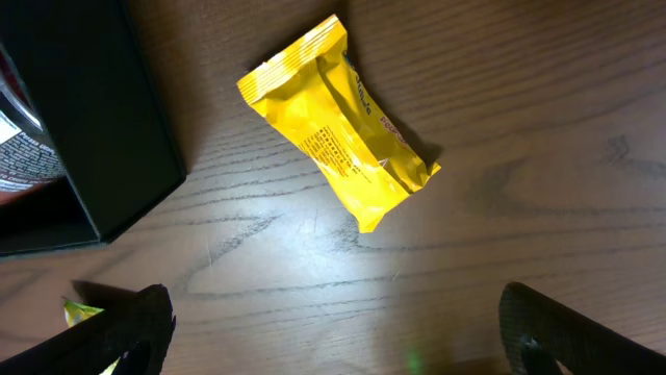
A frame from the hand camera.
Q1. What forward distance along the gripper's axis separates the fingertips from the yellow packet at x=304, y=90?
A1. approximately 104 mm

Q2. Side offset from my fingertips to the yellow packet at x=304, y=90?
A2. left by 14 mm

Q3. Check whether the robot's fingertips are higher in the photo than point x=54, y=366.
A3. yes

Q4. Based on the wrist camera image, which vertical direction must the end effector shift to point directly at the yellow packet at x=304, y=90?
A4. up

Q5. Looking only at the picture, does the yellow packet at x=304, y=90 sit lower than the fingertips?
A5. no

